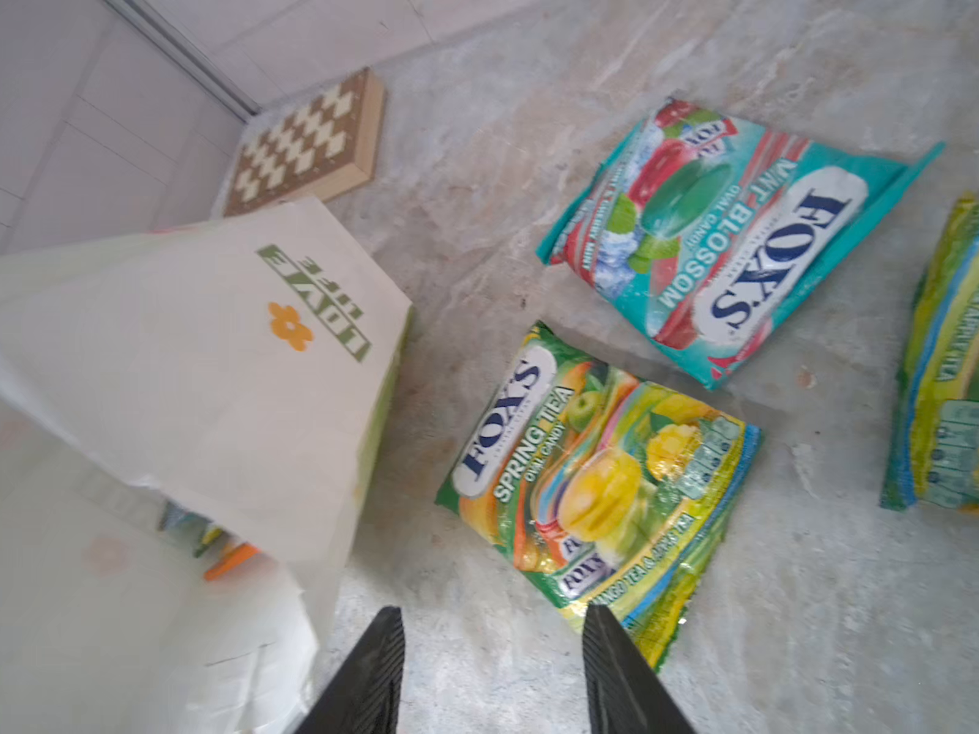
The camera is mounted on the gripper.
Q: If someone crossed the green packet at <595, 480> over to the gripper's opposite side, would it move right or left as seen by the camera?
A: left
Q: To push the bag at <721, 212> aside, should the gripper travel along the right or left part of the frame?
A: right
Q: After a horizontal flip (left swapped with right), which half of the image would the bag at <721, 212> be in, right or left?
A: left
